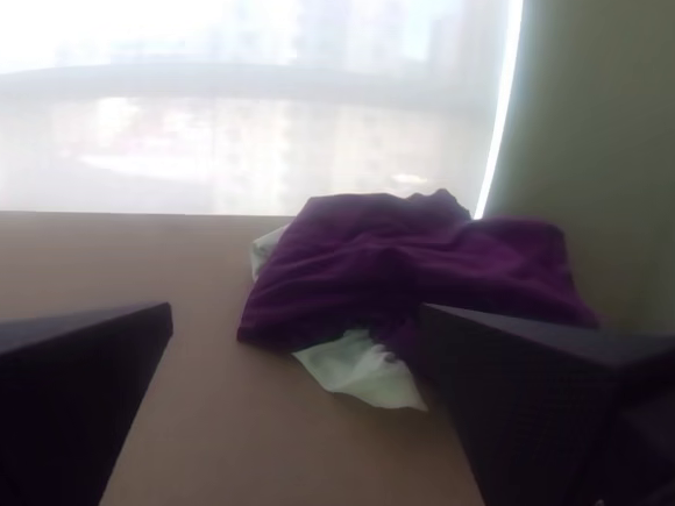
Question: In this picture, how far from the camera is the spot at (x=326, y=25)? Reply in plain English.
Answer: About 611 millimeters.

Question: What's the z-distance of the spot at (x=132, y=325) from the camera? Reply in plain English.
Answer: 80 millimeters or so.

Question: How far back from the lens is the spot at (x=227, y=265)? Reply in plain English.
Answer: Depth: 417 millimeters.

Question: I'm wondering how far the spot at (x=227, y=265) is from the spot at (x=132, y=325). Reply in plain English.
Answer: 345 millimeters

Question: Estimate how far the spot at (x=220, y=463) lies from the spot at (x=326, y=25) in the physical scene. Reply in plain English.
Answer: Close to 658 millimeters.

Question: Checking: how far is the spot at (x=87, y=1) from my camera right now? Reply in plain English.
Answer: It's 491 millimeters away.

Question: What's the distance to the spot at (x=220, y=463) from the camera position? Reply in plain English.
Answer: The spot at (x=220, y=463) sits about 217 millimeters away.

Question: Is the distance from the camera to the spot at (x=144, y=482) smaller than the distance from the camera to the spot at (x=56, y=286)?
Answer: Yep.

